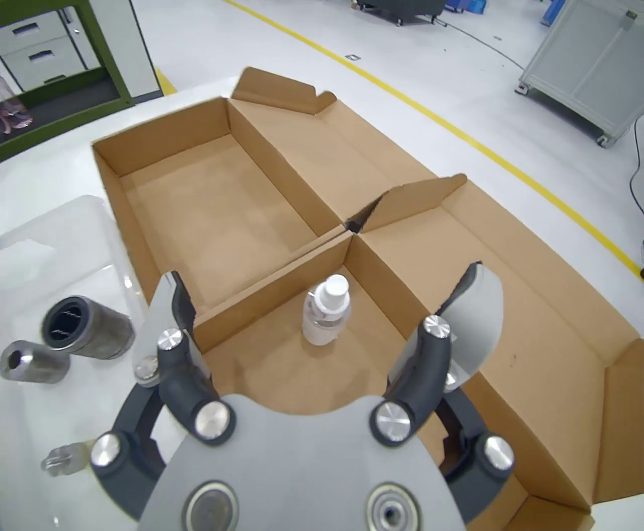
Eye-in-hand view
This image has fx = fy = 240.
depth at the spot at (172, 118) (cm): 37
depth at the spot at (114, 300) (cm): 29
depth at the spot at (428, 293) (cm): 24
depth at the spot at (57, 438) (cm): 22
depth at the spot at (422, 150) (cm): 143
depth at the spot at (166, 24) (cm): 231
measured depth of the spot at (303, 196) (cm): 32
distance from the spot at (114, 300) to the spot at (303, 196) (cm): 27
